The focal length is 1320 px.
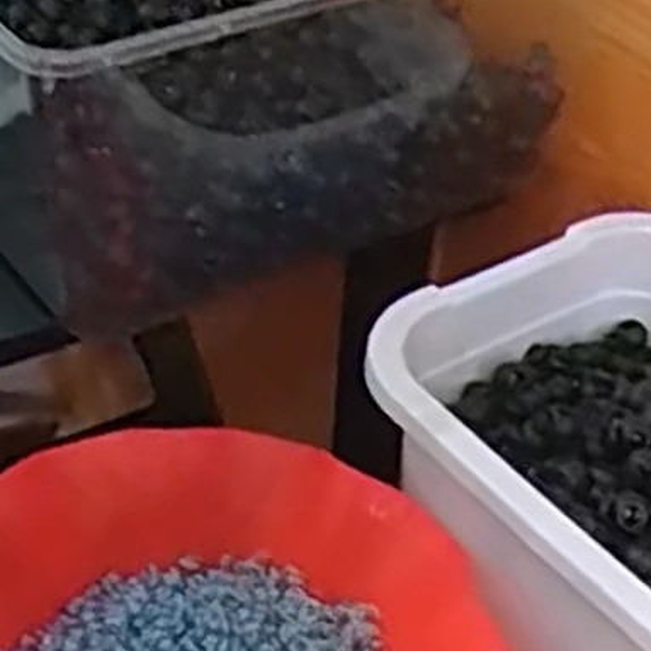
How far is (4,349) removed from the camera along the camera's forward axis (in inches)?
21.57

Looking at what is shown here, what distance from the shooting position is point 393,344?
1.701 feet

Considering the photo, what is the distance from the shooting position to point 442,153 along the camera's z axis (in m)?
0.592

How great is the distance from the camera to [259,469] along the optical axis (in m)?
0.548

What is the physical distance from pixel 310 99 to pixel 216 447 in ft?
0.512

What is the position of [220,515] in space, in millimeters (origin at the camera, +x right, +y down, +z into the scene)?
(-44, 79, 552)

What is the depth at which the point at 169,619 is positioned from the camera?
525 mm

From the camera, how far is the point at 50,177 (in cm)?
55.7

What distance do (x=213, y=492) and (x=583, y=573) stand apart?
0.570 feet

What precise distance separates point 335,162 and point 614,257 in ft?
0.425

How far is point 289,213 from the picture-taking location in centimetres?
55.5

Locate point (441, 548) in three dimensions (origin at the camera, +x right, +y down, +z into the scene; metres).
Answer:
(0.044, 0.086, 0.504)

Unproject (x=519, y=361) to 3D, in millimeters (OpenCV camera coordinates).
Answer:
(87, 16, 588)

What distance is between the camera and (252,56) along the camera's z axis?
1.942 feet

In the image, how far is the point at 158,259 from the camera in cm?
54.2
